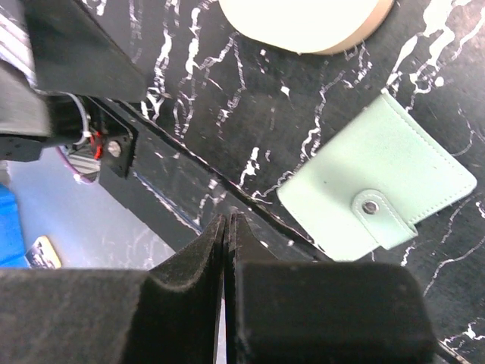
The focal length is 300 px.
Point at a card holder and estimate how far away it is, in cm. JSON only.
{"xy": [383, 176], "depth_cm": 18.5}
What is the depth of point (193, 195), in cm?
31.6
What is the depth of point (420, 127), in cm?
16.9
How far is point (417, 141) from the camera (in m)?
0.170
